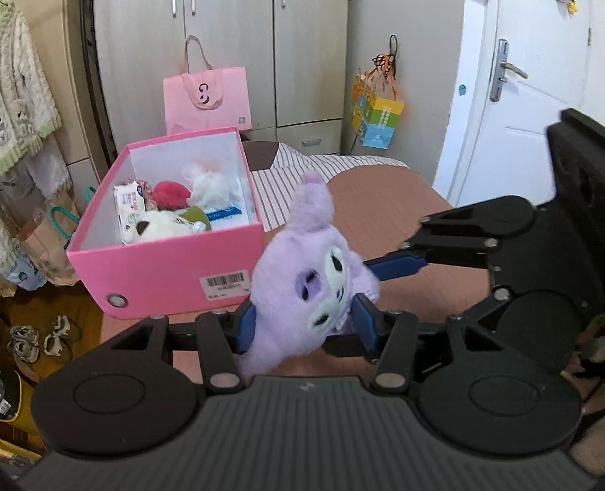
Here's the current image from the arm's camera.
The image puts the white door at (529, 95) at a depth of 685 mm.
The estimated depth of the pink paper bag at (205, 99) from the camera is 877 mm.
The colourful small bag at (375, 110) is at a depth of 845 mm.
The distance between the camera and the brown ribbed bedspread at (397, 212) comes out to 453 mm.
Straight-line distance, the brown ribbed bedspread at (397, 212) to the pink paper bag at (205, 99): 794 mm.
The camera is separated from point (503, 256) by 133 mm.
